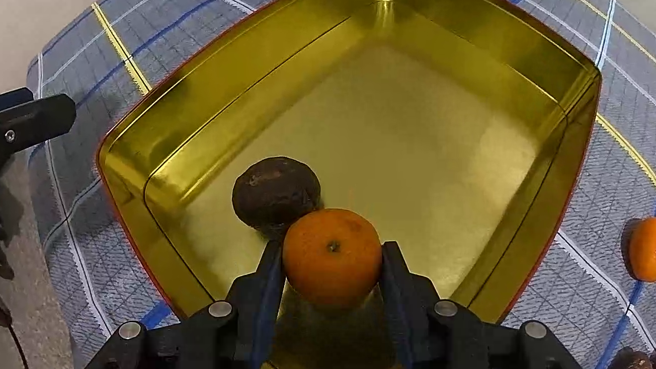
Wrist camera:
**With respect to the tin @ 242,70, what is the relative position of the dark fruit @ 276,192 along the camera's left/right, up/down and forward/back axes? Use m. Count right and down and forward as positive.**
(0.031, 0.069, -0.047)

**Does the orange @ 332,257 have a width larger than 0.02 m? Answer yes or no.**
Yes

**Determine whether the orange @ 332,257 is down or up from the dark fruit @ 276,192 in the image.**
down

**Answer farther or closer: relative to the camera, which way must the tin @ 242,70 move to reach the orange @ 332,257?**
closer

